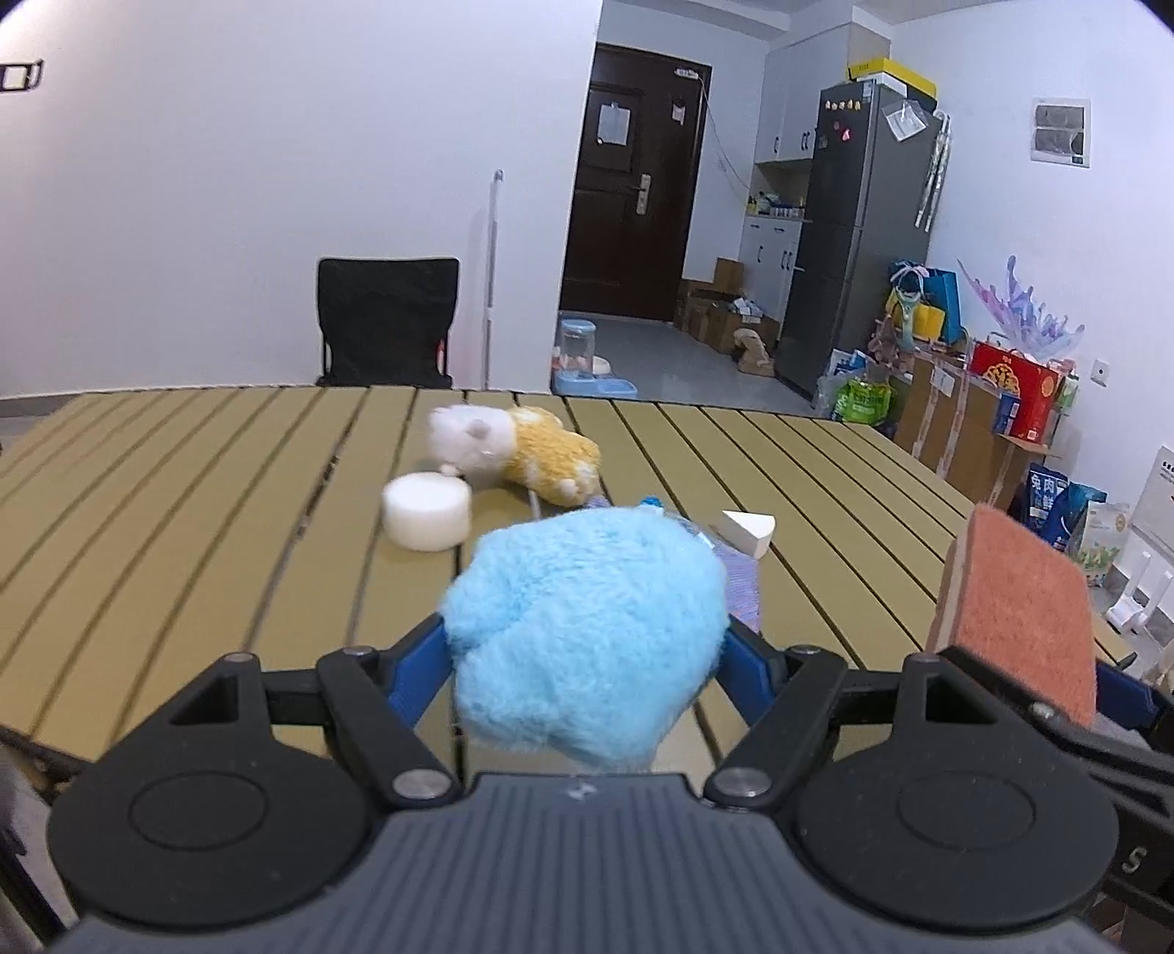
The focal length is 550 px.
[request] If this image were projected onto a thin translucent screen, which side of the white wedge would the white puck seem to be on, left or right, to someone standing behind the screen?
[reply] right
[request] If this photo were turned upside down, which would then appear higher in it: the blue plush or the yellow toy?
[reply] the blue plush
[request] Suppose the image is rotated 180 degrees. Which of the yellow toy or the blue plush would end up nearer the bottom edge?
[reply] the yellow toy
